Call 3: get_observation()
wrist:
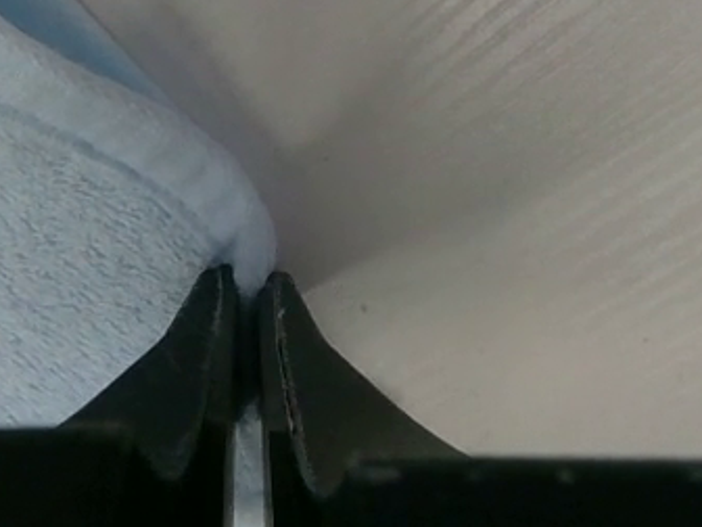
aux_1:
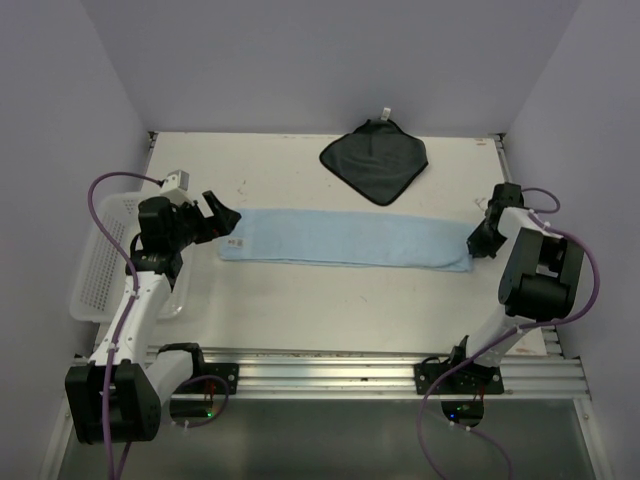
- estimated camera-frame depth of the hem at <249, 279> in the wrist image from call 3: 0.140 m
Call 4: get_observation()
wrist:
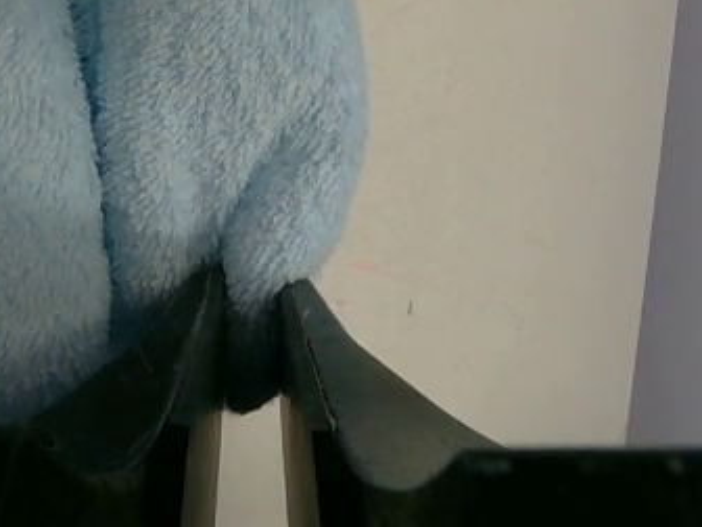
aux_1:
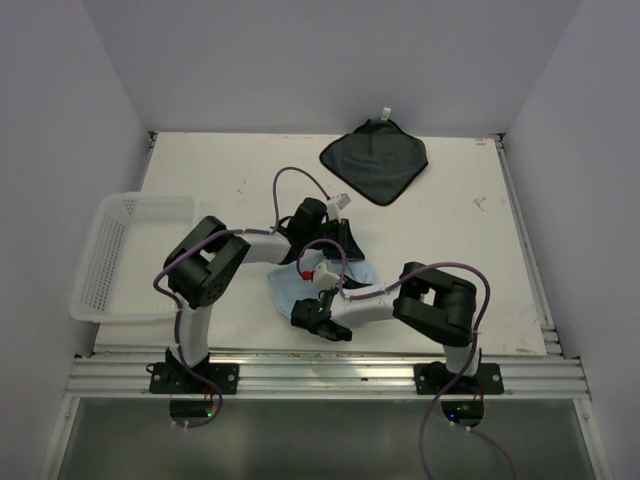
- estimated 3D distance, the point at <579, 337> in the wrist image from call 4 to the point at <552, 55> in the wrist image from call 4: 0.144 m
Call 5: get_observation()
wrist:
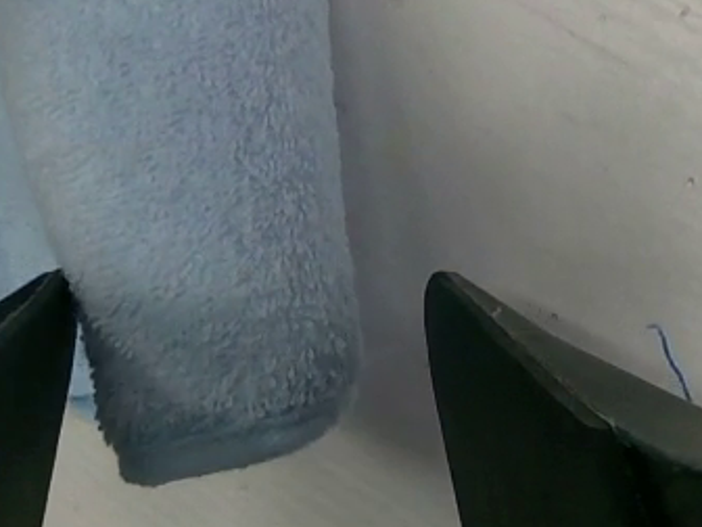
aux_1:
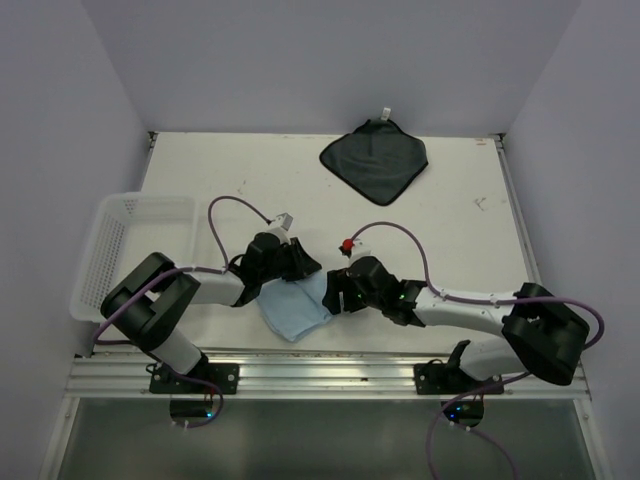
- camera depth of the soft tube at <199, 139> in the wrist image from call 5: 0.129 m
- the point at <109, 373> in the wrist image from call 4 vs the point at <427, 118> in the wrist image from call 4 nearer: the point at <109, 373> in the wrist image from call 4
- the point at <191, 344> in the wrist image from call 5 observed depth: 0.129 m
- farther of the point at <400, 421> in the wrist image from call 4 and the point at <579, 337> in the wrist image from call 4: the point at <579, 337> in the wrist image from call 4
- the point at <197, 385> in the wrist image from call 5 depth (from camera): 0.129 m
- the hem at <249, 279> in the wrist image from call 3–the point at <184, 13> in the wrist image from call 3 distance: 0.046 m
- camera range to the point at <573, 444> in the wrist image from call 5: 0.084 m
